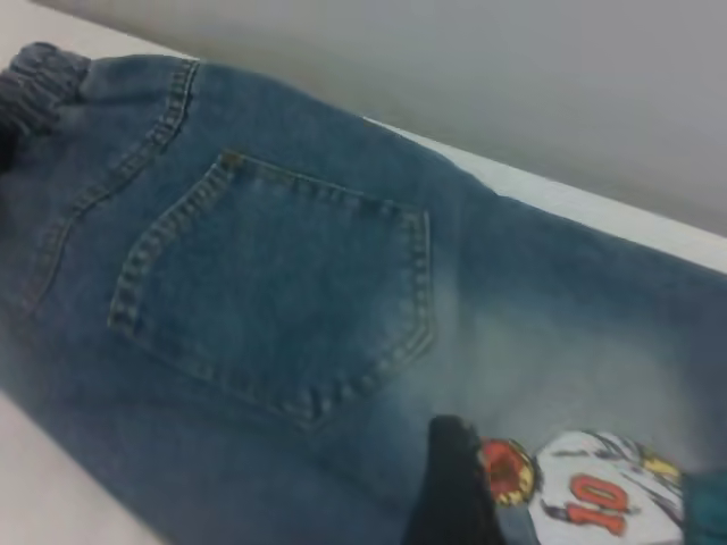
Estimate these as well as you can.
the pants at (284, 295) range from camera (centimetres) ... 32
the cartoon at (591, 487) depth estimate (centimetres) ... 28
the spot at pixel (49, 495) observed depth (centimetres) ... 29
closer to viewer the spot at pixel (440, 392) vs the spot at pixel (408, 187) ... spot at pixel (440, 392)
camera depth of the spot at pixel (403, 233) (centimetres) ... 34
